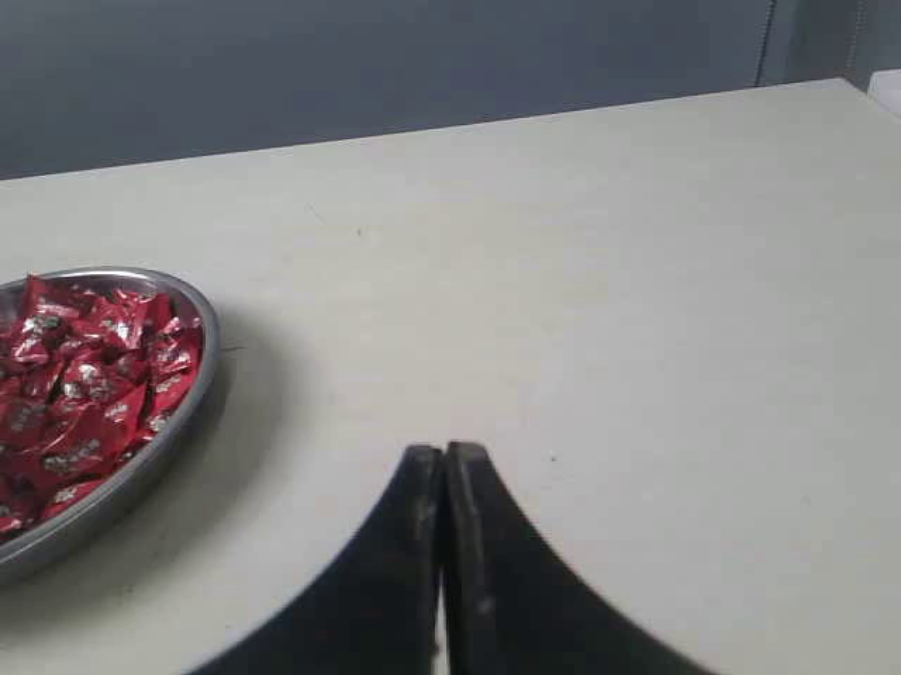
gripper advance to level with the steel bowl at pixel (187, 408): 19.6 centimeters
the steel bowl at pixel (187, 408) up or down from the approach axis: down
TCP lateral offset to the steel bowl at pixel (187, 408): 12.2 centimeters to the left
